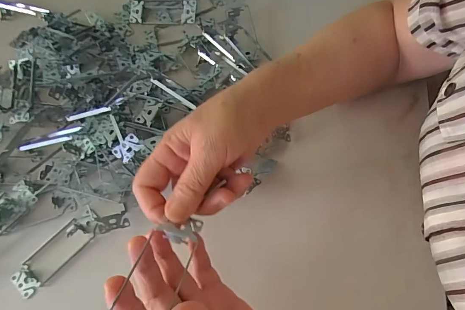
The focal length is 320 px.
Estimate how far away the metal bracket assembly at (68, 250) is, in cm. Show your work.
Edges: (13, 286), (123, 205)
Physical size ≈ 15.3 cm
Apparent size = √((123 − 13)² + (286 − 205)²) = 137 px
Distance from the camera = focal length × physical size ÷ apparent size = 320 × 15.3 ÷ 137 = 35.7 cm
